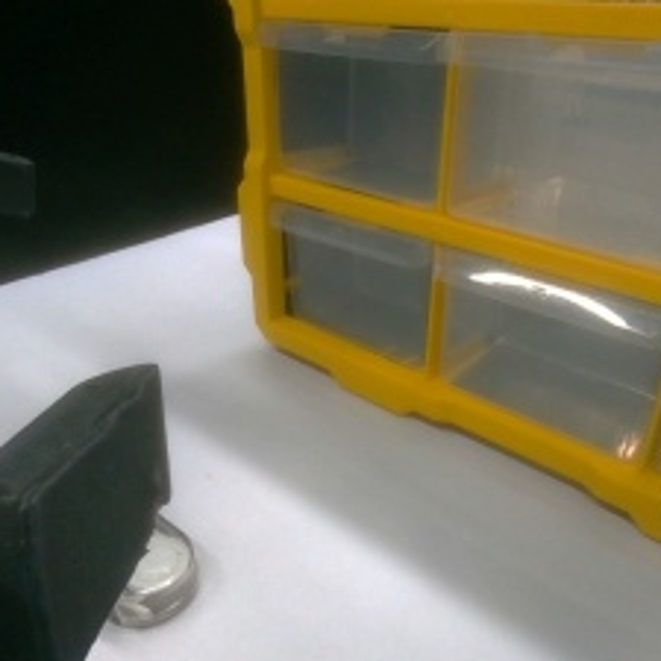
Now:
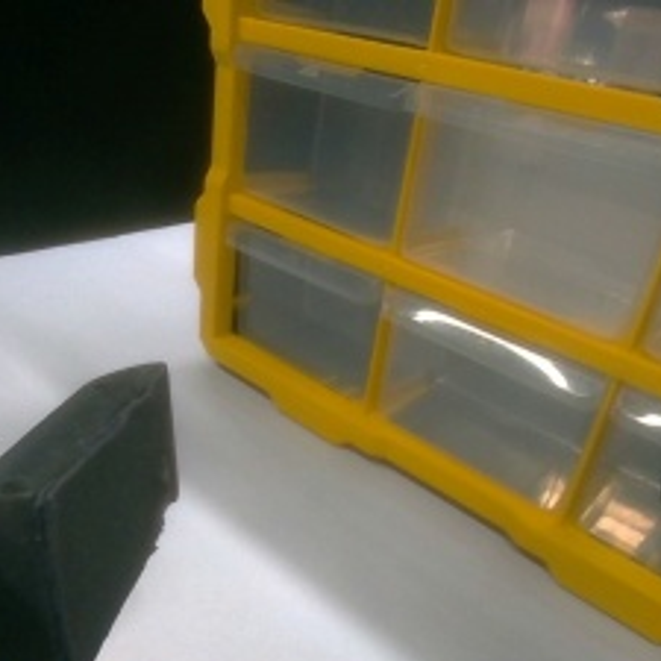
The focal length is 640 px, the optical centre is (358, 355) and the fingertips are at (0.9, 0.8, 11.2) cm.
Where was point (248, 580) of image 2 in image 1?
[320, 553]
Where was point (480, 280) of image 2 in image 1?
[533, 230]
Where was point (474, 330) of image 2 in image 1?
[532, 282]
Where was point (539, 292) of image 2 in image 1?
[596, 234]
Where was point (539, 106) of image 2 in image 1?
[577, 34]
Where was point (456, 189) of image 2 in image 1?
[499, 139]
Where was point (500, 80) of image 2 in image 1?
[533, 14]
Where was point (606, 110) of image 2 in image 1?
[651, 27]
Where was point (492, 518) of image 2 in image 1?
[568, 473]
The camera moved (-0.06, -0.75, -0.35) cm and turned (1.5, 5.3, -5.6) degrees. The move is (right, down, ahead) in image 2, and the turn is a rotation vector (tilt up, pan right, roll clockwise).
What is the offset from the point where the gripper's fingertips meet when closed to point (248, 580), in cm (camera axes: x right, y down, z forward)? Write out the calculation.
Same point in image 1: (320, 553)
Lens distortion: small, but there's too little parallax to triangulate reliably
Depth by eye ≈ 28.2 cm
Right of the camera = (x - centre x) · depth / focal length = (248 - 358) · 28.2 / 640 = -4.8 cm
Down from the camera = (y - centre y) · depth / focal length = (580 - 355) · 28.2 / 640 = 9.9 cm
From the fingertips = (right, down, depth) - fingertips = (-4.8, 9.9, 28.2) - (0.9, 0.8, 11.2) = (-5.7, 9.1, 17.0) cm
Would closing now pinch that exact spot? no
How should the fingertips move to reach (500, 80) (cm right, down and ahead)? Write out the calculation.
Same point in image 1: (533, 14)
Lens distortion: small
Corrected for the turn = (533, 14) rotated by (-1.5, -5.3, 5.6) degrees = (499, 58)
Disparity in y = 58 - 80 = -22 px
Pixels from centre = 58 - 355 = -297 px
Depth = (focal length · move down - pixels from centre · move ahead) / disparity = (640 · (-0.75) - (-297) · (-0.35)) / (-22) = (-480 - 103.95) / (-22) = -583.95 / (-22) = 26.5 cm
Right of the camera = (x - centre x) · depth / focal length = (500 - 358) · 26.5 / 640 = 5.9 cm
Down from the camera = (y - centre y) · depth / focal length = (80 - 355) · 26.5 / 640 = -11.4 cm
From the fingertips = (right, down, depth) - fingertips = (5.9, -11.4, 26.5) - (0.9, 0.8, 11.2) = (5.0, -12.2, 15.3) cm
Would closing now pinch that exact spot? no
